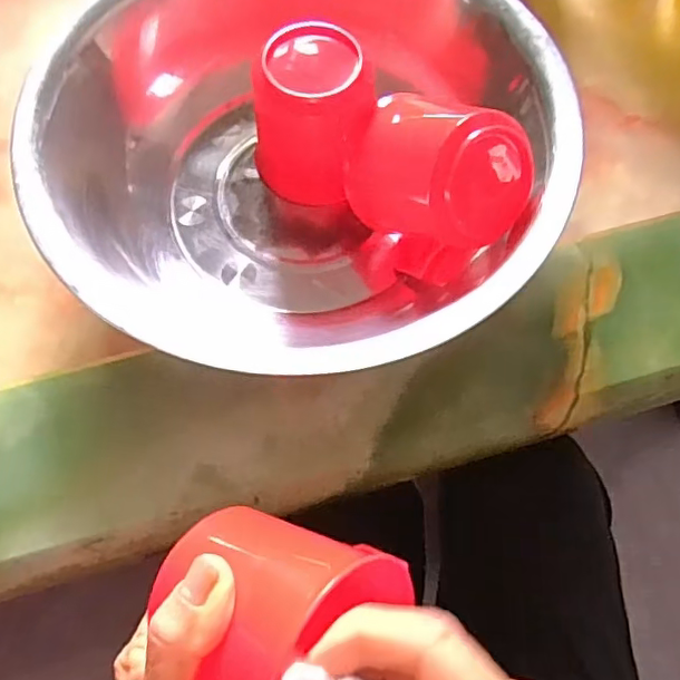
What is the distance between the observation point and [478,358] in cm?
34.9

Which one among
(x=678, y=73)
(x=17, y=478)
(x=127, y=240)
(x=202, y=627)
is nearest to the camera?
(x=202, y=627)

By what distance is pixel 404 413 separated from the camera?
1.102ft

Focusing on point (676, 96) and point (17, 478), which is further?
point (676, 96)

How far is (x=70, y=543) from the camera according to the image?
308 mm

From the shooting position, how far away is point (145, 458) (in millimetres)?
322

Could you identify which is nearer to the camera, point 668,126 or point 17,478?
point 17,478

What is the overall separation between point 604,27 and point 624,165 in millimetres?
130

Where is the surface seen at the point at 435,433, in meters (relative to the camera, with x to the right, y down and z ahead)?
(0.050, 0.049, 0.335)

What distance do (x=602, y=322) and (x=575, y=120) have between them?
0.363 feet

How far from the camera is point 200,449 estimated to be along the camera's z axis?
0.326 metres

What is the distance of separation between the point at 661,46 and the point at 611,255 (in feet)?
0.618

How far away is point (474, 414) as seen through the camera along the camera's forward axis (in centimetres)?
33.9

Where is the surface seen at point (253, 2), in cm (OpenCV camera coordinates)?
(-5.2, -20.5, 38.3)

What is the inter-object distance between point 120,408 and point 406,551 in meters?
0.284

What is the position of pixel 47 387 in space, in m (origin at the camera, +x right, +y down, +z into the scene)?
(-0.157, 0.025, 0.339)

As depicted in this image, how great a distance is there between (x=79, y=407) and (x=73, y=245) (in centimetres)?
8.4

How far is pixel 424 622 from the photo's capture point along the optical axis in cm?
18.3

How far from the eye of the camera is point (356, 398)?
1.113 feet

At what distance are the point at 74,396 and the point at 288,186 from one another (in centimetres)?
16.7

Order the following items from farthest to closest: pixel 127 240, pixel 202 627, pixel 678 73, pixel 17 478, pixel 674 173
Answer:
pixel 678 73 → pixel 674 173 → pixel 127 240 → pixel 17 478 → pixel 202 627

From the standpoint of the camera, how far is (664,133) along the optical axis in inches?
15.87

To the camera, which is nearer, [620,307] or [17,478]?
[17,478]
